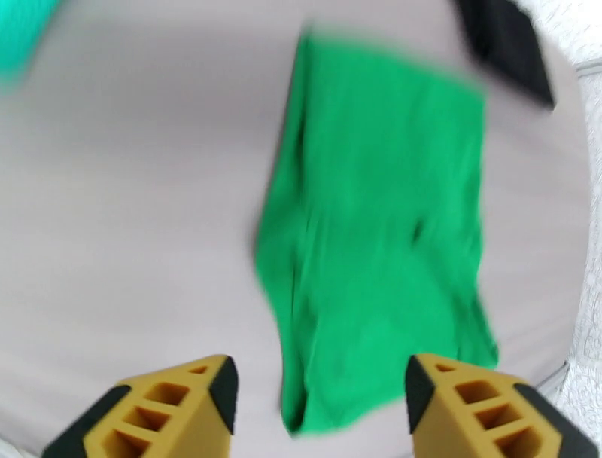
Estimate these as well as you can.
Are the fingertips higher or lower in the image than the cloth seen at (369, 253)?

lower

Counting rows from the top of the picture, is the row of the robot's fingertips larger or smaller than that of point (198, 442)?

smaller

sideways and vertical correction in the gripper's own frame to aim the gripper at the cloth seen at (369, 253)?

48 millimeters right; 59 millimeters down

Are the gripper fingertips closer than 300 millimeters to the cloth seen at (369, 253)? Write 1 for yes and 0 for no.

1

